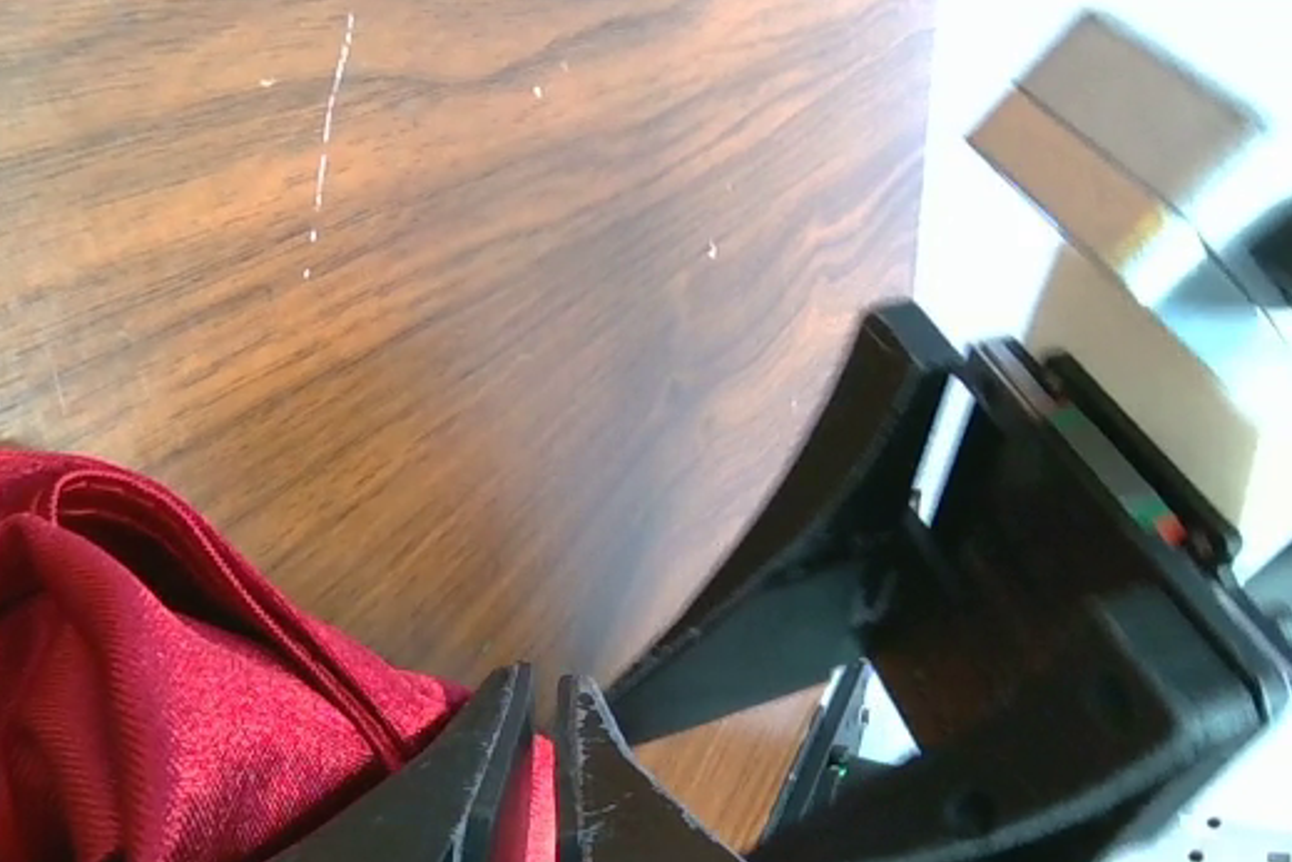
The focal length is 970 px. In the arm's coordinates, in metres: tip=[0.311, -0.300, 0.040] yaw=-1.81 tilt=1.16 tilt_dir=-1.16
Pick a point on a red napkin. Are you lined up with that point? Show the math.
Red napkin: pixel (41, 673)
Where the gripper would land, going straight down: (371, 654)
Error right in the image ≈ -0.063 m
Error up in the image ≈ 0.022 m
Image right, in the arm's axes = (cos(yaw), sin(yaw)) = (cos(-1.81), sin(-1.81)) = (-0.237, -0.972)
Image up, in the arm's axes = (-sin(yaw), cos(yaw)) = (0.972, -0.237)
Move = error right × image right + error up × image up = -0.063 × (-0.237, -0.972) + 0.022 × (0.972, -0.237) = (0.036, 0.056) m
New position = tip + move = (0.311, -0.300) + (0.036, 0.056) = (0.347, -0.244) m
Distance to move = √(0.036² + 0.056²) = 0.067 m
Lined up (within 0.02 m)? 0.067 ≥ 0.02, so no
